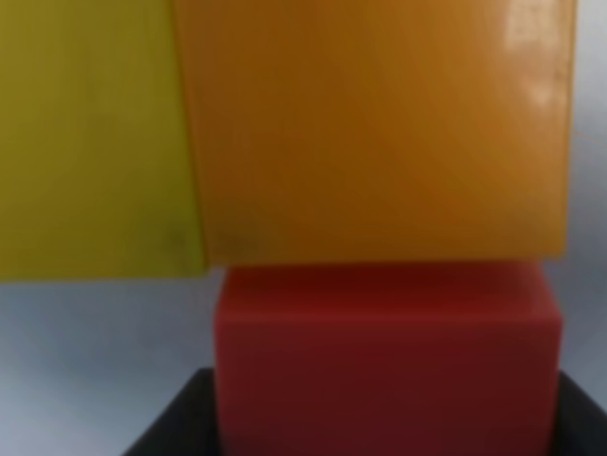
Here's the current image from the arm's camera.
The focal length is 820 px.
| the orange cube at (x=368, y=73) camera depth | 8.5 centimeters |
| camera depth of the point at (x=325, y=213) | 9.1 centimeters |
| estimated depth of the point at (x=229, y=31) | 8.5 centimeters |
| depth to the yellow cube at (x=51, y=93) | 9.1 centimeters |
